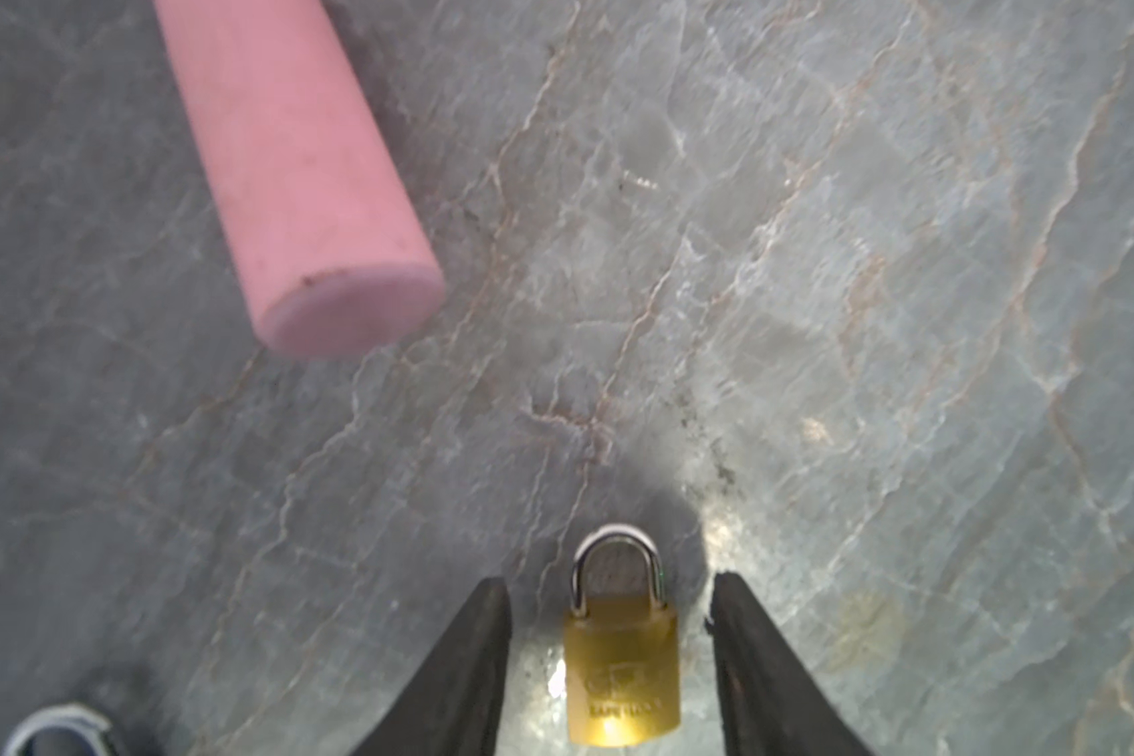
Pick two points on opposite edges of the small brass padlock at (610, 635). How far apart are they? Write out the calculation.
Real size ≈ 2.4 cm
Edges: (563, 638), (677, 633)
Size in pixels = sqrt((677 - 563)^2 + (638 - 633)^2) = 114 px
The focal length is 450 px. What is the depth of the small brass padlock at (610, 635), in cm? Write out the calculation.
Depth = focal length * real size / size in pixels = 450 * 2.4 / 114 = 9.5 cm
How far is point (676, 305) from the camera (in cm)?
10.1
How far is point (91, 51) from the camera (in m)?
0.088
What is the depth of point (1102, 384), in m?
0.112
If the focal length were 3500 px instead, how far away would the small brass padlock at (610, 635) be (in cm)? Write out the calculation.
Depth = focal length * real size / size in pixels = 3500 * 2.4 / 114 = 73.7 cm
